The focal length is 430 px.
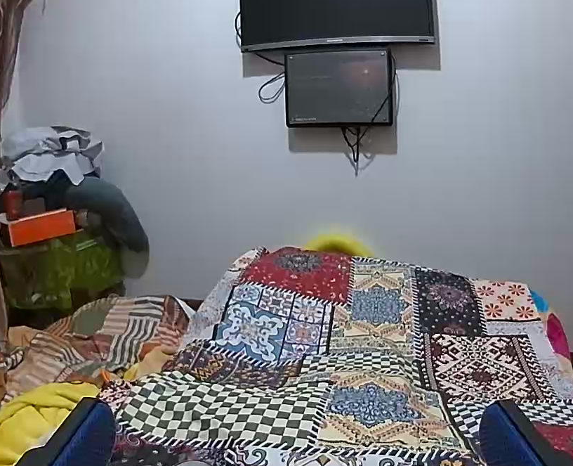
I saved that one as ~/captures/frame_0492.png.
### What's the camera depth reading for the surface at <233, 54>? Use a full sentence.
The z-distance from the camera to the surface at <233, 54> is 1.66 m.

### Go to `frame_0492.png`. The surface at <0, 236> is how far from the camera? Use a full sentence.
The picture puts the surface at <0, 236> at a depth of 1.54 m.

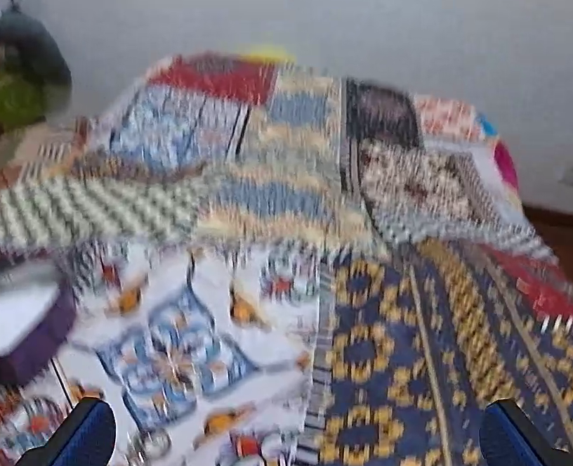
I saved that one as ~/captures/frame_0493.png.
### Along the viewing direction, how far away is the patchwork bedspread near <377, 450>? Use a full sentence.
Along the camera's viewing axis, the patchwork bedspread near <377, 450> is 0.17 m out.

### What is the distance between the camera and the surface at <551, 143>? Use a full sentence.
The distance between the lens and the surface at <551, 143> is 1.47 m.

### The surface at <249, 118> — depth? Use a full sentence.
The surface at <249, 118> has a depth from the camera of 0.76 m.

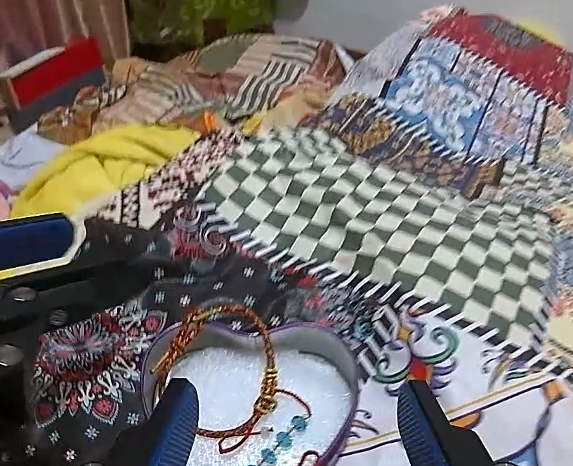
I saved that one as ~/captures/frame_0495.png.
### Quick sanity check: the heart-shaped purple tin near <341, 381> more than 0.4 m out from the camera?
No

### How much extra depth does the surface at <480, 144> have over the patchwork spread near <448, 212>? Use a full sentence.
How much farther the surface at <480, 144> is than the patchwork spread near <448, 212> from the camera: 0.21 m.

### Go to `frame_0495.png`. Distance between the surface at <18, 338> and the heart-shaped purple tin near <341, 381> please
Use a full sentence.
The real-world distance between the surface at <18, 338> and the heart-shaped purple tin near <341, 381> is approximately 0.15 m.

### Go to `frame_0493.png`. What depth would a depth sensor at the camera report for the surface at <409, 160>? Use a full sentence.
The distance between the camera and the surface at <409, 160> comes out to 0.70 m.

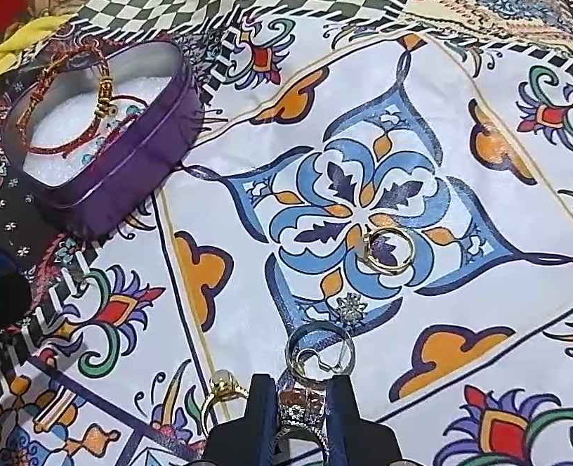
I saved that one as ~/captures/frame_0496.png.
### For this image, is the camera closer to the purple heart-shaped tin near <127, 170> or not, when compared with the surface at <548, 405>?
No

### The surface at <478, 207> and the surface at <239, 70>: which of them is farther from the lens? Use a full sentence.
Comparing the surface at <239, 70> and the surface at <478, 207>, the more distant object is the surface at <239, 70>.

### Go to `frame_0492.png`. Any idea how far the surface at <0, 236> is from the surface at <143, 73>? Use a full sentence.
The actual distance between the surface at <0, 236> and the surface at <143, 73> is close to 0.93 m.

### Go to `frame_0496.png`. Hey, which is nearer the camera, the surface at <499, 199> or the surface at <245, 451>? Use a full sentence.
Between the surface at <499, 199> and the surface at <245, 451>, the lens is nearest to the surface at <245, 451>.

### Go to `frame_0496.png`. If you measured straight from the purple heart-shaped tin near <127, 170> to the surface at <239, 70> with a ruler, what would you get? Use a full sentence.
The real-world distance between the purple heart-shaped tin near <127, 170> and the surface at <239, 70> is approximately 0.08 m.

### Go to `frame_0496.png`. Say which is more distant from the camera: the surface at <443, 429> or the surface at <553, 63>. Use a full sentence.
Comparing how far the surface at <443, 429> and the surface at <553, 63> are from the camera, the farther is the surface at <553, 63>.

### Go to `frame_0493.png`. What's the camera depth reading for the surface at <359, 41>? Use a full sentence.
The range from the camera to the surface at <359, 41> is 1.43 m.

